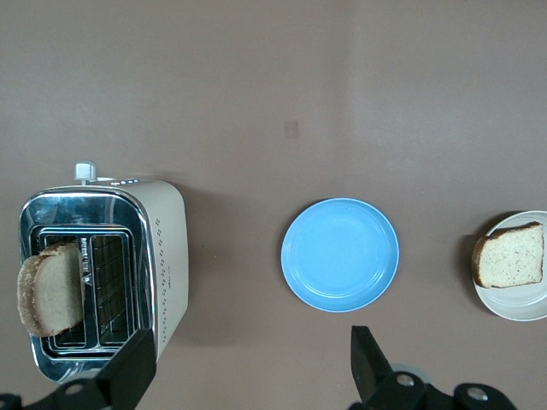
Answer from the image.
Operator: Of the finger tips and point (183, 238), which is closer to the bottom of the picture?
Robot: the finger tips
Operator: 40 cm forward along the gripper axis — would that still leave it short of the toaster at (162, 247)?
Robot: no
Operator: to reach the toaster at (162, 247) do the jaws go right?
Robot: no
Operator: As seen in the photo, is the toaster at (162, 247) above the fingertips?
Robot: yes
